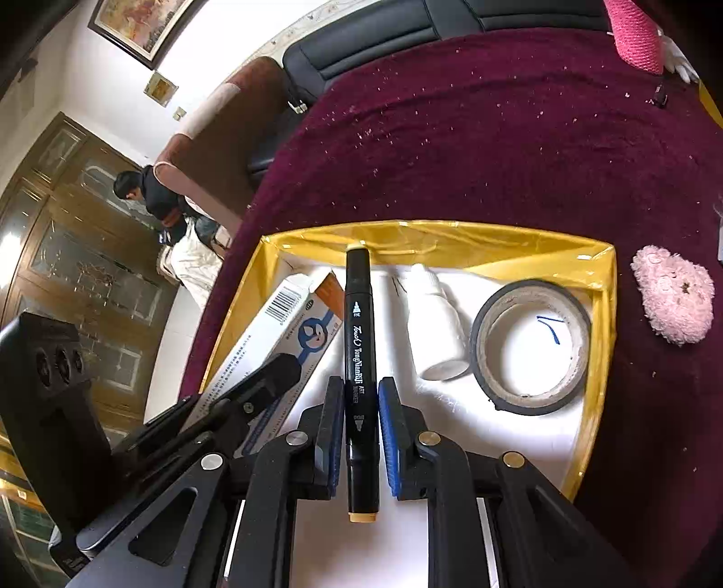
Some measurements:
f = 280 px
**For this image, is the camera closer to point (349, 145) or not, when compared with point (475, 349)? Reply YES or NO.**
NO

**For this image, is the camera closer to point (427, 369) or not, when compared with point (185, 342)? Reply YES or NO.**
YES

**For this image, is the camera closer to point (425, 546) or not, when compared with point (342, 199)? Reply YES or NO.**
YES

